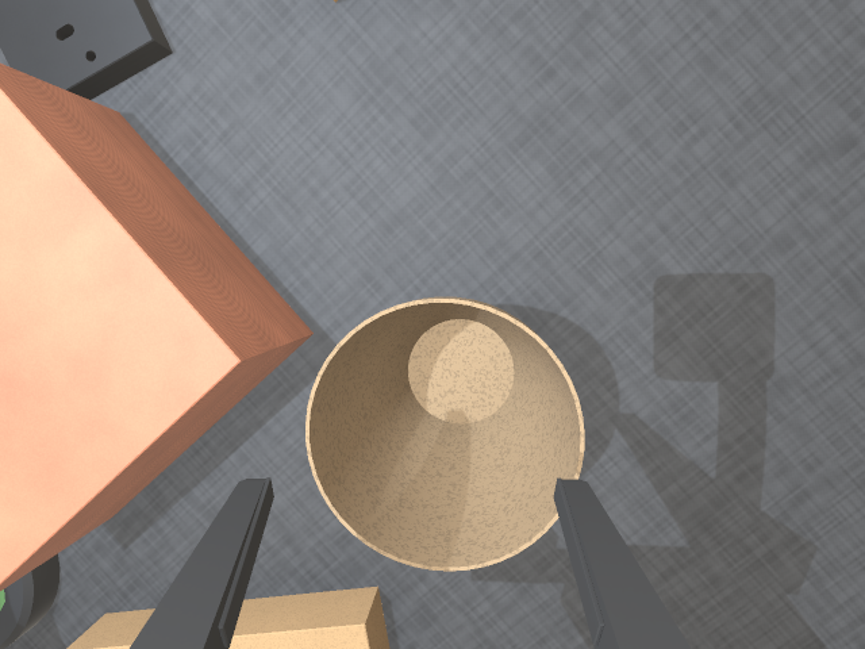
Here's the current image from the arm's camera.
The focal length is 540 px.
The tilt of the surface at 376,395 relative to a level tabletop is 79 degrees.
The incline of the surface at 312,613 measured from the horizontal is 90 degrees.
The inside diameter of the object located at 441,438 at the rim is 7.9cm.
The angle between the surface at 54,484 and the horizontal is 0 degrees.
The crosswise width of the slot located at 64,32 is 0.5cm.
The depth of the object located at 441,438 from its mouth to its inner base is 9.9cm.
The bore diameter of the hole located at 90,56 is 0.5cm.
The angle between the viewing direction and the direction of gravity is 9 degrees.
